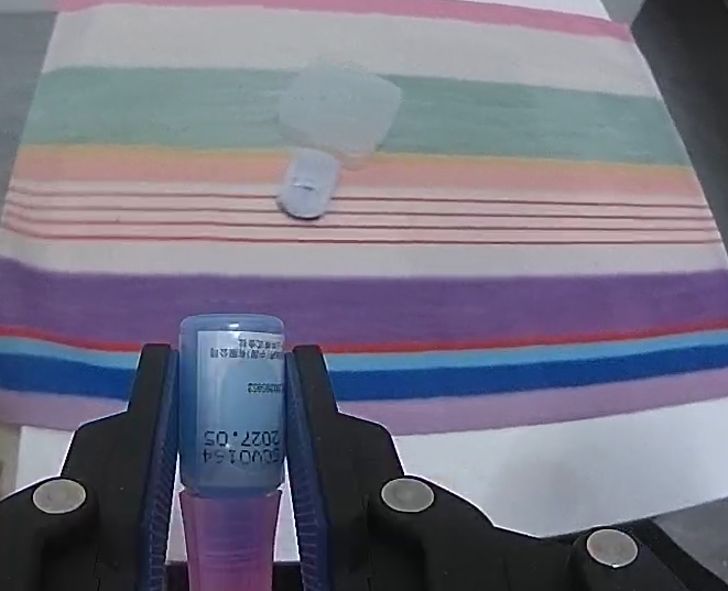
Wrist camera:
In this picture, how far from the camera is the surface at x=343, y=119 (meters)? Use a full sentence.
Measured from the camera, the surface at x=343, y=119 is 0.491 m away.

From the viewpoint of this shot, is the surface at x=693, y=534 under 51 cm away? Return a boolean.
false

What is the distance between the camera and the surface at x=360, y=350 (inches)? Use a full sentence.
The surface at x=360, y=350 is at a depth of 17.4 in.

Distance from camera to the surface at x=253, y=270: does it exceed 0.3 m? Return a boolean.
true

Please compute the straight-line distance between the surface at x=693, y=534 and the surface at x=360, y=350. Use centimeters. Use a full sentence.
The real-world distance between the surface at x=693, y=534 and the surface at x=360, y=350 is approximately 78.3 cm.

